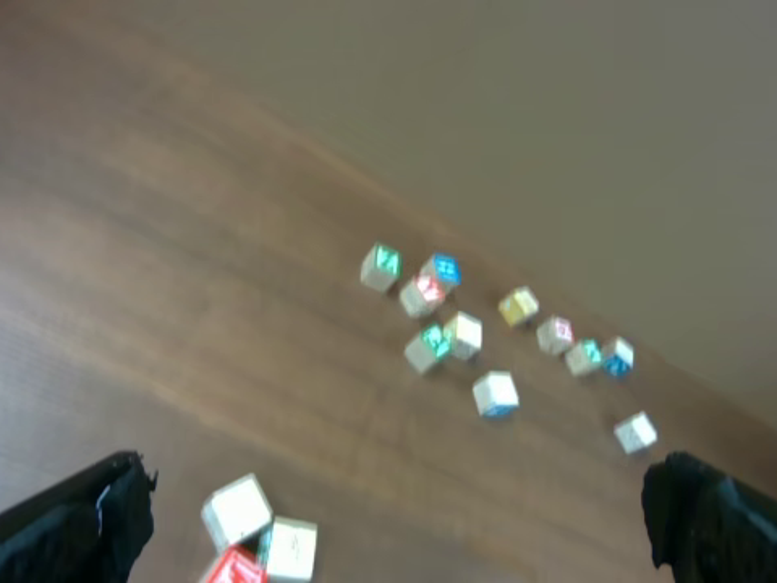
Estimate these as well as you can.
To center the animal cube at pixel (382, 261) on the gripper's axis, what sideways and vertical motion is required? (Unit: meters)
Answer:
It's 0.024 m to the left and 0.130 m down.
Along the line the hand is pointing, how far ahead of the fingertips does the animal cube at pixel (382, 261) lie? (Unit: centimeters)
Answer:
41.4 cm in the pointing direction.
